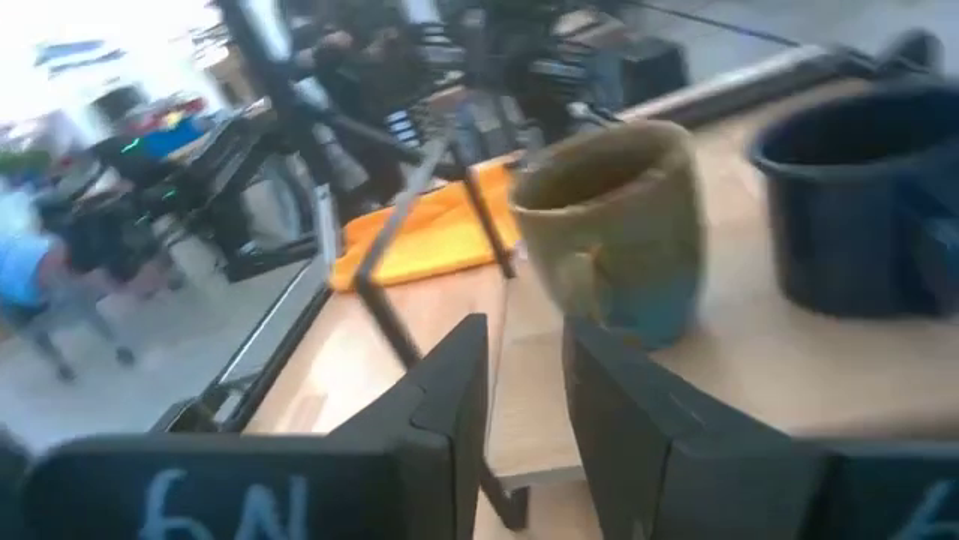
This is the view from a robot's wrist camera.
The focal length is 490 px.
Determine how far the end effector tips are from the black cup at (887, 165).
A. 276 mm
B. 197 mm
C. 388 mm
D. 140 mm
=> B
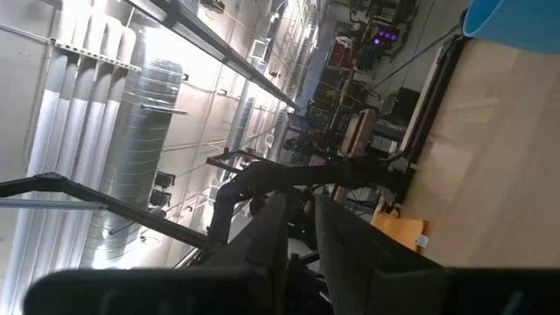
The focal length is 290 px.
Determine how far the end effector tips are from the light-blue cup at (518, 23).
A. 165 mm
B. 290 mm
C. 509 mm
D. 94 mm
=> B
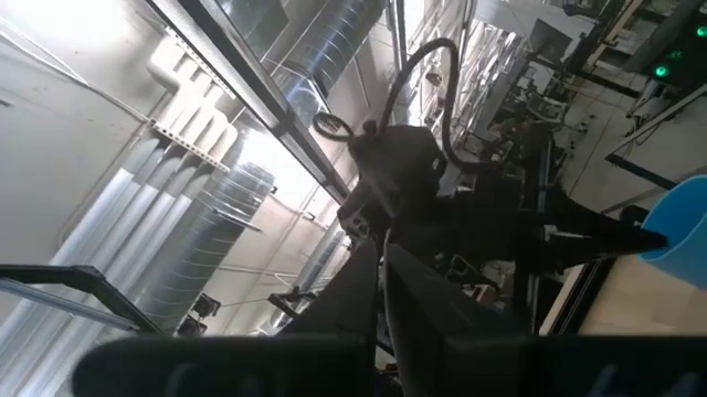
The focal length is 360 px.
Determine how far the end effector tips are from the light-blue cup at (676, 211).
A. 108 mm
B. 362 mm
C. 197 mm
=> B
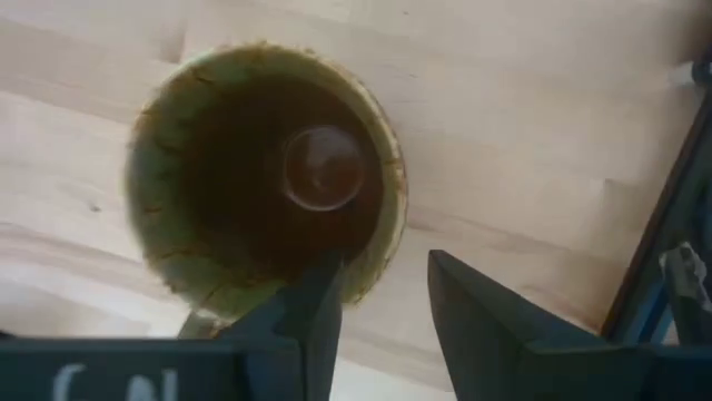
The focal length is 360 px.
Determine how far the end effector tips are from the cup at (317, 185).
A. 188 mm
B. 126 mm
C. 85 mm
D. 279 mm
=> B
